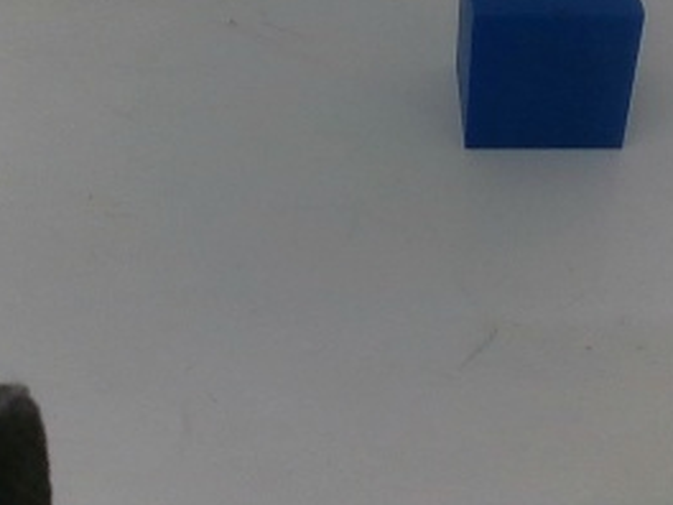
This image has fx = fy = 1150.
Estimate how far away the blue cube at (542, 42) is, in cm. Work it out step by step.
Real size ≈ 5.4 cm
Opposite edges: (460, 42), (641, 42)
Size in the image = 641 − 460 = 181 px
Depth = focal length × real size / size in the image = 1150 × 5.4 / 181 = 34.3 cm
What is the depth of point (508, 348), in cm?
30.5
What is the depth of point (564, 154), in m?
0.37
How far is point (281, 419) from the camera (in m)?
0.29
